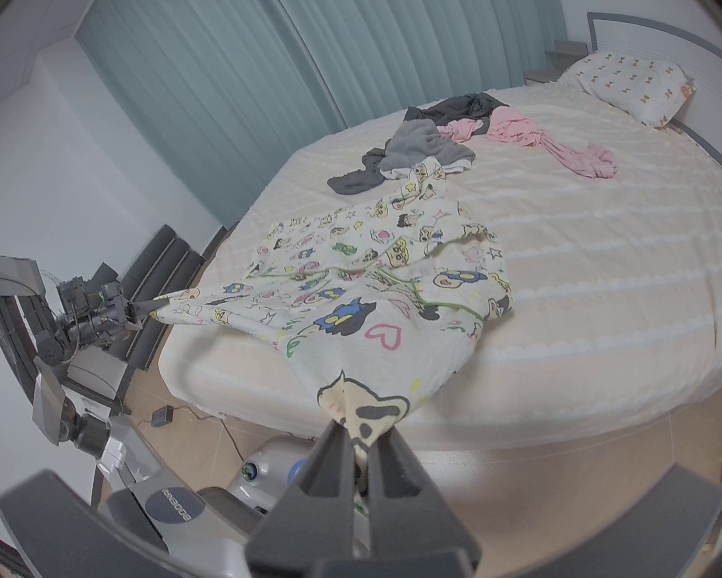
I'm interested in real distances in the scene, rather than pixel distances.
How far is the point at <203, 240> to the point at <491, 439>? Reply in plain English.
roughly 2.596 meters
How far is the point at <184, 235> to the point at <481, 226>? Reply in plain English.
roughly 2.425 meters
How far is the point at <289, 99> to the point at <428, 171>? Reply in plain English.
roughly 1.458 meters
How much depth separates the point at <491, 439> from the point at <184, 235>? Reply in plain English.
That's about 1.576 meters.
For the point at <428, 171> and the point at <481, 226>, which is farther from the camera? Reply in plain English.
The point at <428, 171> lies farther out.
